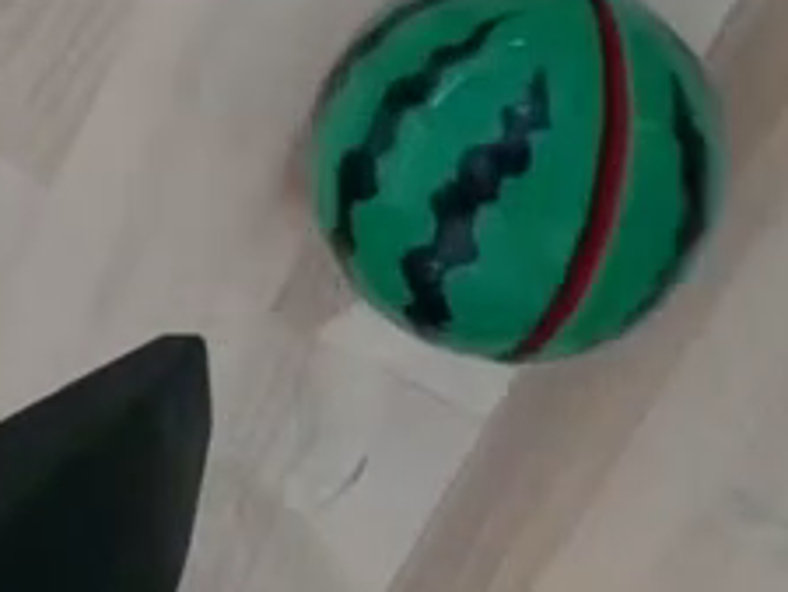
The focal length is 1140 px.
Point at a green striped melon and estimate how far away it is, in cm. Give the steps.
Position in the image: (516, 162)
Edges: (316, 190), (715, 135)
Size in the image = sqrt((715 - 316)^2 + (190 - 135)^2) = 403 px
True size ≈ 5.9 cm
Depth = focal length * true size / size in the image = 1140 * 5.9 / 403 = 16.7 cm
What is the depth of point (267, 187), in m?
0.214
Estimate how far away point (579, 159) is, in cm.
15.6
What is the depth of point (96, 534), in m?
0.081
